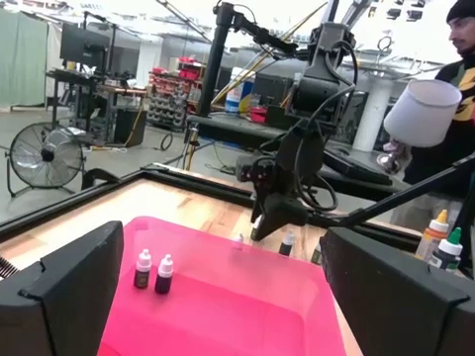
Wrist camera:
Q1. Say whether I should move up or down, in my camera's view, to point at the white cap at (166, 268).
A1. In the wrist camera image, pointing straight at the white cap at (166, 268) requires the gripper to move down.

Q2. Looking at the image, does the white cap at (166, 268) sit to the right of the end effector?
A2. No

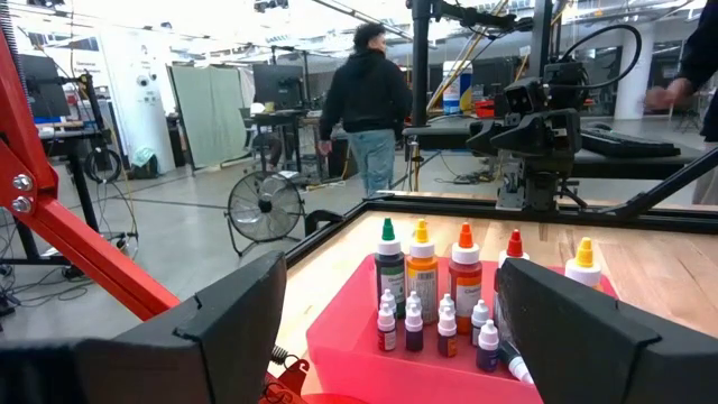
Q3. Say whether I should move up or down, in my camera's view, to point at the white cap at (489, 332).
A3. In the wrist camera image, pointing straight at the white cap at (489, 332) requires the gripper to move down.

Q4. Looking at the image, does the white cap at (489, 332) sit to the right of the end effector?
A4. Yes

